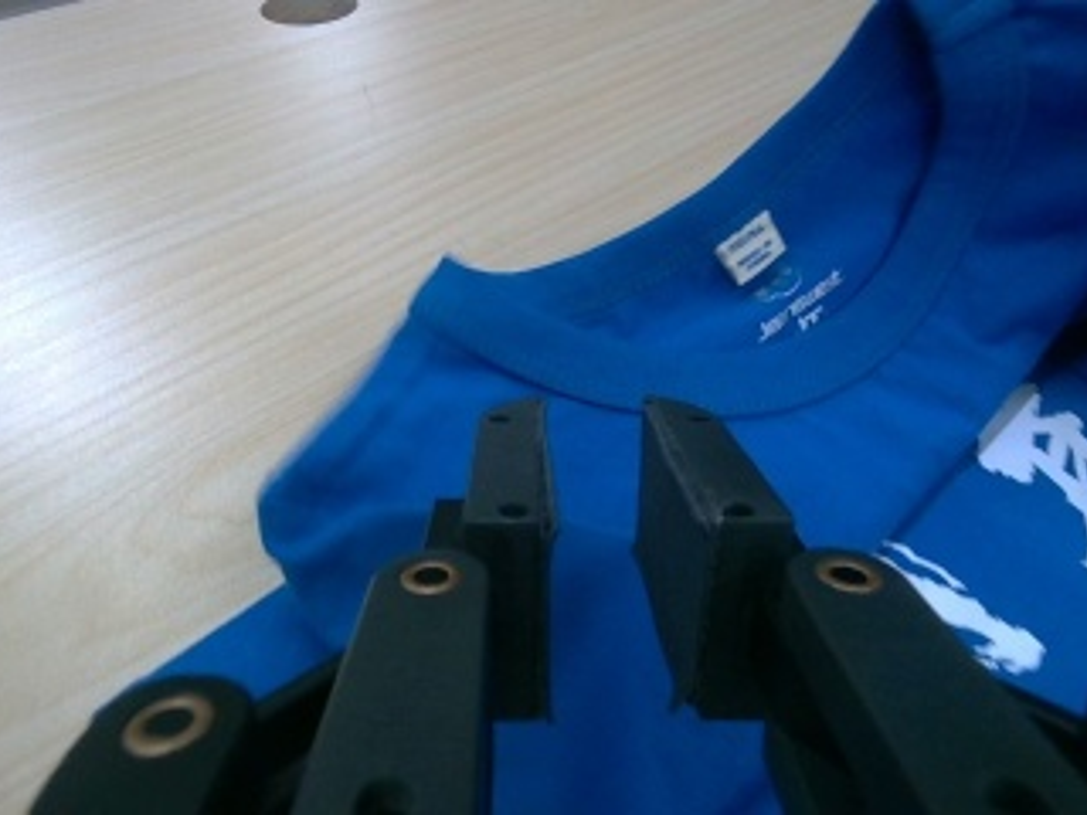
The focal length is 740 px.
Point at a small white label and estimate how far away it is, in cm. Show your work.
Position in the image: (752, 249)
Edges: (728, 267), (777, 230)
Size in the image = √((777 - 728)² + (267 - 230)²) = 61 px
True size ≈ 1.5 cm
Distance = focal length × true size / size in the image = 740 × 1.5 / 61 = 18.2 cm
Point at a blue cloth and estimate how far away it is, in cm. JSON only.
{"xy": [949, 195], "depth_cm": 18.2}
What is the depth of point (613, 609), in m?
0.14
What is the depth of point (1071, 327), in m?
0.20
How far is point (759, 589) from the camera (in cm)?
7.7
